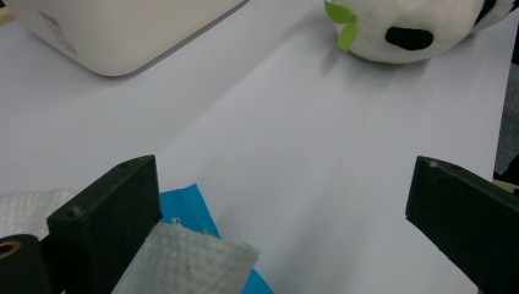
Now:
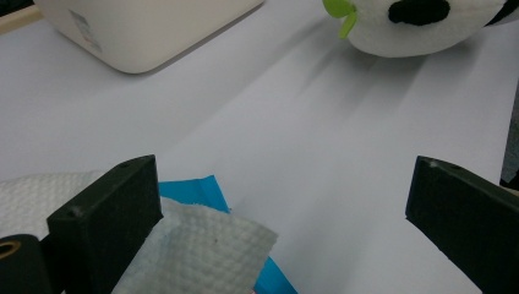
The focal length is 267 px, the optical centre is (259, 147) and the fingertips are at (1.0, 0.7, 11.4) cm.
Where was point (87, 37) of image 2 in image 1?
[61, 39]
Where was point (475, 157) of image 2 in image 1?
[470, 153]
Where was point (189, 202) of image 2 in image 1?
[167, 217]
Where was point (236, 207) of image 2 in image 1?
[223, 215]
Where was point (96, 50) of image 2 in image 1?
[71, 53]
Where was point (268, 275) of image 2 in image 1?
[253, 289]
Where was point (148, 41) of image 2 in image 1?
[126, 42]
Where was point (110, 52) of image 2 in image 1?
[86, 55]
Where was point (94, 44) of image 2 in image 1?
[69, 47]
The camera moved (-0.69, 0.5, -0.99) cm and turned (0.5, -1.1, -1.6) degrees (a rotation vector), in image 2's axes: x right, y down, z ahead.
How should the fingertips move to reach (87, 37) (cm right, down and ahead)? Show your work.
Same point in image 1: (61, 39)
Lens distortion: small
Without the rotation = (61, 39) rotated by (-0.5, 1.1, 1.6) degrees = (72, 38)
Disparity in x = 72 − 87 = -15 px
Pixels from centre = 72 − 259 = -187 px
Depth = (focal length × move right − pixels from centre × move ahead) / disparity = (267 × (-0.69) − (-187) × (-0.99)) / (-15) = (-184.23 − 185.13) / (-15) = -369.36 / (-15) = 24.6 cm
Right of the camera ≈ -16.1 cm
Down from the camera ≈ -10.2 cm
Offset = (right, down, depth) − fingertips = (-16.1, -10.2, 24.6) − (1.0, 0.7, 11.4) = (-17.1, -10.9, 13.2) cm
If I closed now, would that point be between the fingertips? no
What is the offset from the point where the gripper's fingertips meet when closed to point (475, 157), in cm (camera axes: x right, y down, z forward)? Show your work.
Same point in image 1: (470, 153)
Lens distortion: small
Without the rotation = (470, 153) rotated by (-0.5, 1.1, 1.6) degrees = (478, 161)
Disparity in y = 161 − 157 = 4 px, too small to triangulate
Depth ≈ 23.8 cm
Right of the camera ≈ 19.5 cm
Down from the camera ≈ 0.9 cm
Offset = (right, down, depth) − fingertips = (19.5, 0.9, 23.8) − (1.0, 0.7, 11.4) = (18.5, 0.2, 12.4) cm
If I closed now, would that point be between the fingertips? no
